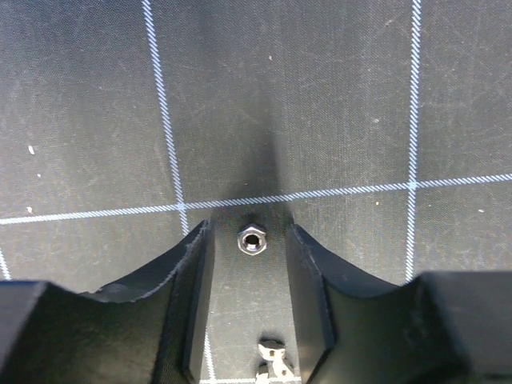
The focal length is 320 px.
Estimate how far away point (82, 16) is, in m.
0.132
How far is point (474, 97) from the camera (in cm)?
13.2
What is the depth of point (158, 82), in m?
0.138
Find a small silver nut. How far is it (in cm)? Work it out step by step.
Position in the image: (251, 236)
Endpoints: (238, 239), (266, 239)
Size in pixels = 266 − 238 = 28 px
Physical size ≈ 1.4 cm
Distance from the camera = focal length × physical size ÷ size in pixels = 320 × 1.4 ÷ 28 = 16.0 cm
